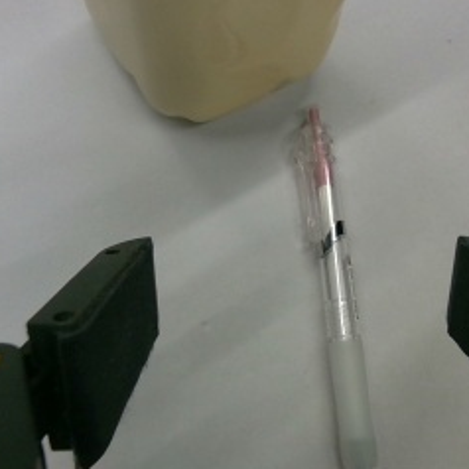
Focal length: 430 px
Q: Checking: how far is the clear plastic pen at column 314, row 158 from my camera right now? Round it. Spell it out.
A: Eighteen centimetres
